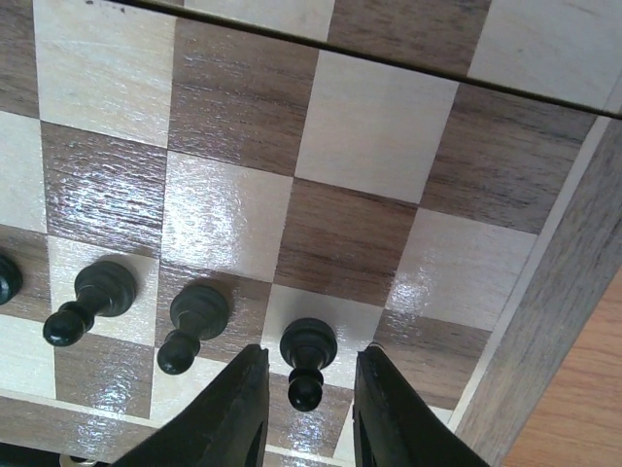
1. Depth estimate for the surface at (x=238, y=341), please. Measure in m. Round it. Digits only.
0.11
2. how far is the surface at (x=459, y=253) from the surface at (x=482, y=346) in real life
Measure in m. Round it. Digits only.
0.03
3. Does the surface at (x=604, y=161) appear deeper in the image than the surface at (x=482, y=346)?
no
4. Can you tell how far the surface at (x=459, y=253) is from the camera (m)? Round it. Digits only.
0.10
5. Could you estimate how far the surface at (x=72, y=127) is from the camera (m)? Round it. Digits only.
0.09
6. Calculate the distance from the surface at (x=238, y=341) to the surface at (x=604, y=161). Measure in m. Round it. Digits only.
0.10
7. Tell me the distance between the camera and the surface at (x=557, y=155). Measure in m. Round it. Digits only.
0.09
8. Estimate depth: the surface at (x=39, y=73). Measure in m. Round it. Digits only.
0.08
